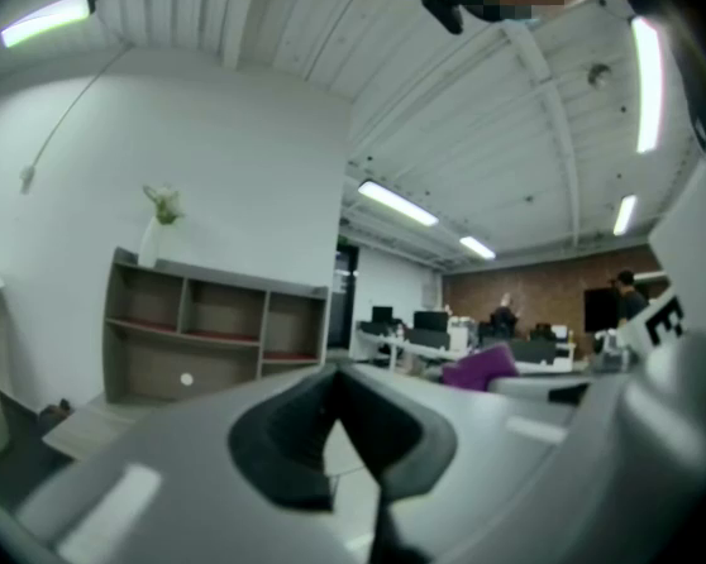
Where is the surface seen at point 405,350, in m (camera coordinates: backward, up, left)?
(-2.959, -1.107, -0.849)

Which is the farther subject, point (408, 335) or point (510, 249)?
point (510, 249)

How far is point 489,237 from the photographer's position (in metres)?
3.423

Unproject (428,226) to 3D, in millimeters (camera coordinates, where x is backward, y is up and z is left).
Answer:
(-3308, 990, -1384)

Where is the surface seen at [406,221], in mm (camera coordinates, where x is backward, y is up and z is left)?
(-3215, 1046, -955)

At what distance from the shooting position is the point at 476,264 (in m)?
4.507

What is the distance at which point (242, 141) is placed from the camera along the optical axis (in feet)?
2.456

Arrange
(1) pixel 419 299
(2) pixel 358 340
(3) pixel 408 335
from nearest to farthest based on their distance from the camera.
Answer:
1. (3) pixel 408 335
2. (2) pixel 358 340
3. (1) pixel 419 299

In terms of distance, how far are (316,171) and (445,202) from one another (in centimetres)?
231.9

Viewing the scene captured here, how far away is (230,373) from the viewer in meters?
0.684

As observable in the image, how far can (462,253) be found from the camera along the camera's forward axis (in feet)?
14.024

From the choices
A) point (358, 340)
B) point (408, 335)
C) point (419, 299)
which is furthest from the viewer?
point (419, 299)

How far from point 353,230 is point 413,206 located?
185.8 centimetres

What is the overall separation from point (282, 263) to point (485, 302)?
16.368ft

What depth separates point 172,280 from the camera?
57.4cm

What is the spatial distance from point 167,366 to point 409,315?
490.0 centimetres

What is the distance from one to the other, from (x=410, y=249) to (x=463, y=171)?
8.526ft

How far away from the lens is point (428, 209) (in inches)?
110.23

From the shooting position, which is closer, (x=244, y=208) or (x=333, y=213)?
(x=244, y=208)

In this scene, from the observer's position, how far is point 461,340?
2.197 m

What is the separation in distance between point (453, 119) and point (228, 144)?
1.781 metres

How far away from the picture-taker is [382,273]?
4.535 meters

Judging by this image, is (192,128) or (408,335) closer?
(192,128)
